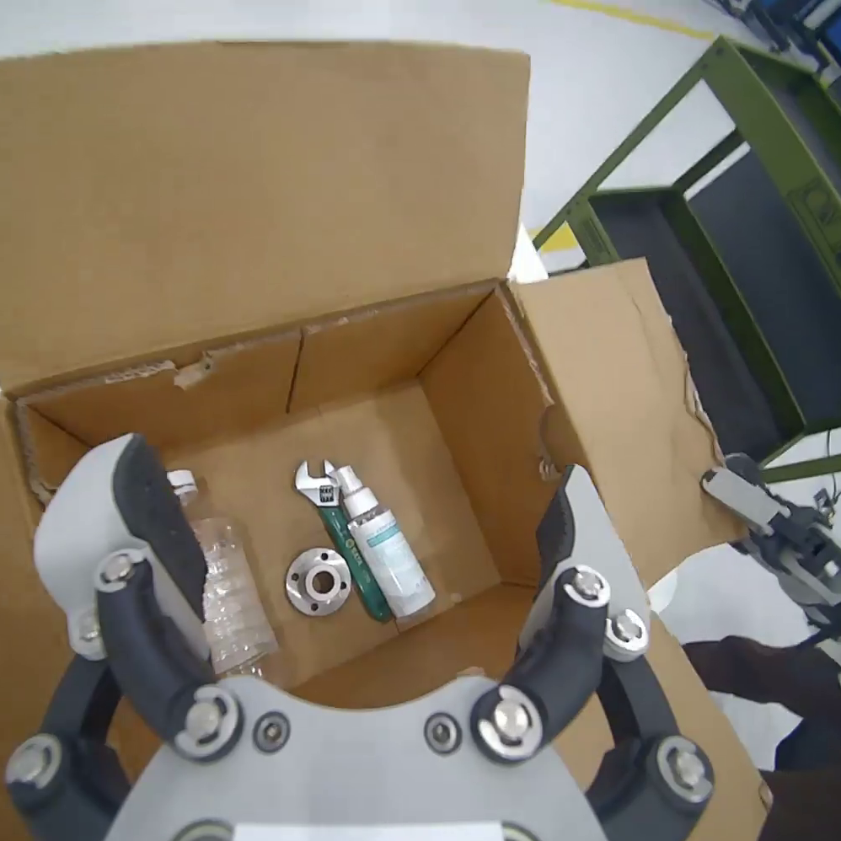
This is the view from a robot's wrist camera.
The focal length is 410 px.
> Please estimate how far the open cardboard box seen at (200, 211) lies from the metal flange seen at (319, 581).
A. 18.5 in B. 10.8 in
B.
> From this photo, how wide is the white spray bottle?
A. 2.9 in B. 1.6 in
B.
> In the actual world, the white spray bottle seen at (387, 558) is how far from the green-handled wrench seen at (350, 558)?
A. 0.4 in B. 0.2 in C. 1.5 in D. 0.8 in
C.
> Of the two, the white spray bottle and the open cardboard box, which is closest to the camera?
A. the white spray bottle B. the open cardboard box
B.
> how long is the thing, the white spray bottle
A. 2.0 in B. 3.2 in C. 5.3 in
C.
